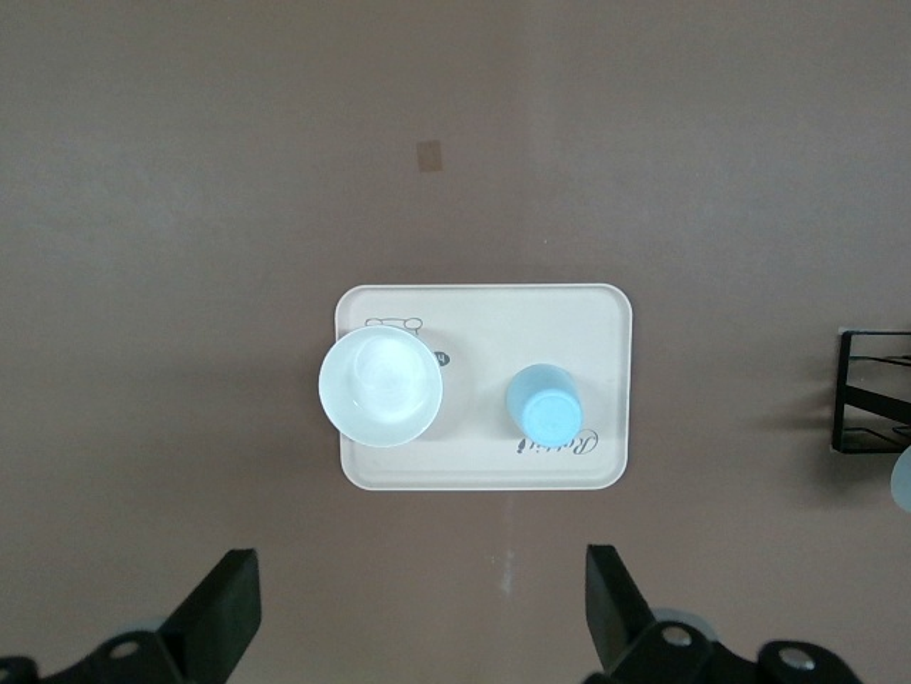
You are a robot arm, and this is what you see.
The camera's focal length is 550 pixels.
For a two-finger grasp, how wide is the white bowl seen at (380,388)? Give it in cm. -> About 12 centimetres across.
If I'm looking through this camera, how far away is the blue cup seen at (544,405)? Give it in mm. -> I'd estimate 500 millimetres.
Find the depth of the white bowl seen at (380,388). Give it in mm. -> The white bowl seen at (380,388) sits about 572 millimetres away.
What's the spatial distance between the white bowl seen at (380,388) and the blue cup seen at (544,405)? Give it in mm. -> Close to 174 millimetres.
